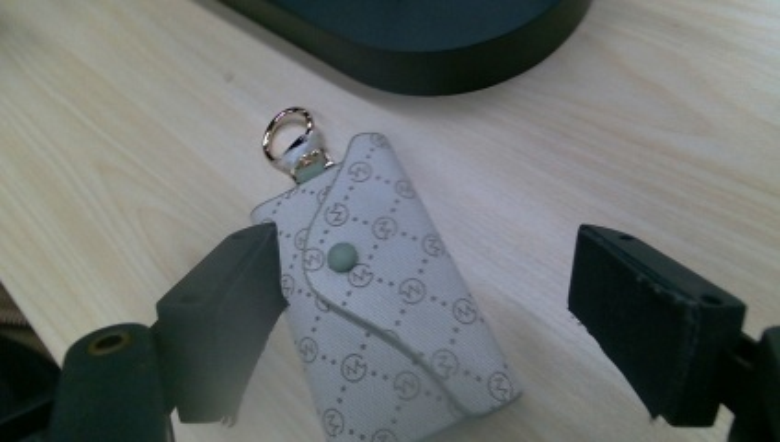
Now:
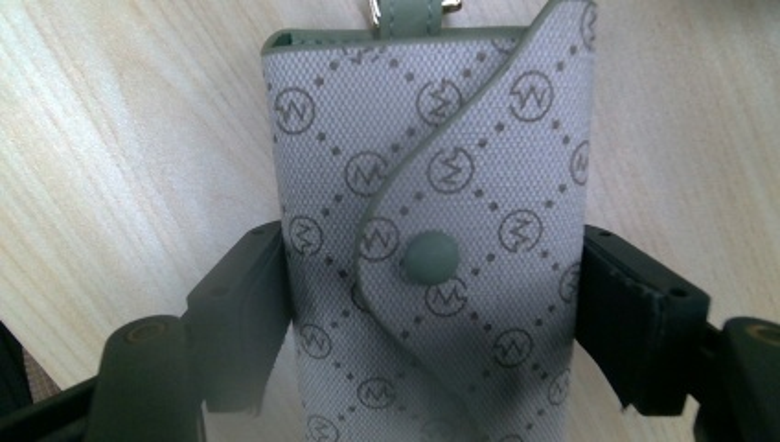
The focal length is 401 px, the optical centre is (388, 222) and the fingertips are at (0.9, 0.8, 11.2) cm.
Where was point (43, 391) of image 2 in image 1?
out of view
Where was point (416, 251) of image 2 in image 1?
[332, 256]
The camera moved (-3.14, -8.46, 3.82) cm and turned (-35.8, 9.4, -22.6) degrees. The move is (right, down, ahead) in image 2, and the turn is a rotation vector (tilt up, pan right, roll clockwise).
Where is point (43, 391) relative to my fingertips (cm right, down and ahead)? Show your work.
Same point in image 1: out of view, so can't triangulate
Depth ≈ 17.0 cm
Right of the camera ≈ -14.8 cm
Down from the camera ≈ 7.2 cm
Offset = (right, down, depth) - fingertips = (-14.8, 7.2, 17.0) - (0.9, 0.8, 11.2) = (-15.7, 6.4, 5.8) cm
Between the fingers? no
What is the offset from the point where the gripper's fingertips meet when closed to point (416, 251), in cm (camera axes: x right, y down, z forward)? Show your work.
Same point in image 1: (332, 256)
Lens distortion: small
Corrected for the turn = (332, 256) rotated by (35.8, -9.4, 22.6) degrees = (292, -64)
Parallax in y = -64 - 251 = -315 px
Pixels from centre = -64 - 222 = -286 px
Depth = (focal length × move down - pixels from centre × move ahead) / parallax = (401 × (-8.46) - (-286) × 3.82) / (-315) = (-3392.46 - (-1092.52)) / (-315) = -2299.94 / (-315) = 7.3 cm
Right of the camera = (x - centre x) × depth / focal length = (416 - 388) × 7.3 / 401 = 0.5 cm
Down from the camera = (y - centre y) × depth / focal length = (251 - 222) × 7.3 / 401 = 0.5 cm
Offset = (right, down, depth) - fingertips = (0.5, 0.5, 7.3) - (0.9, 0.8, 11.2) = (-0.4, -0.3, -3.9) cm
Between the fingers? maybe
